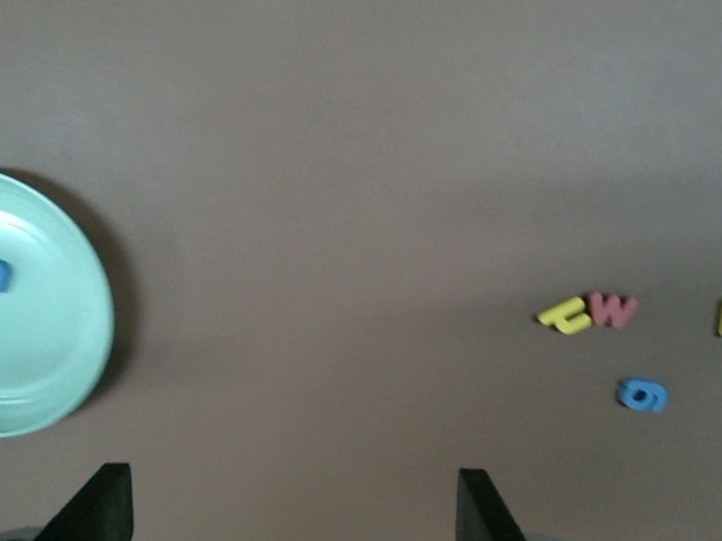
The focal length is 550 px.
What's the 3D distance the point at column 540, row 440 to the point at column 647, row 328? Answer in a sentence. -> Between the point at column 540, row 440 and the point at column 647, row 328, the distance is 12 centimetres.
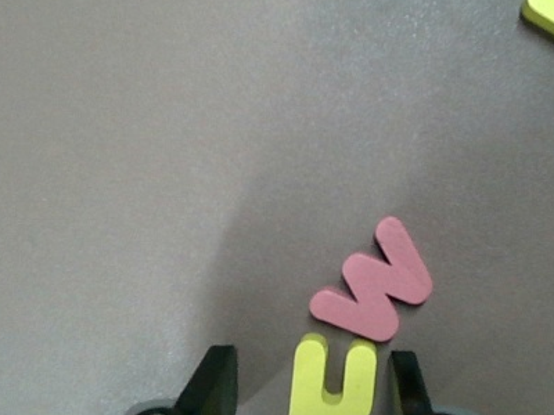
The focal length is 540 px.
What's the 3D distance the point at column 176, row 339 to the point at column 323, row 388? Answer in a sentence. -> Between the point at column 176, row 339 and the point at column 323, row 388, the distance is 5 centimetres.
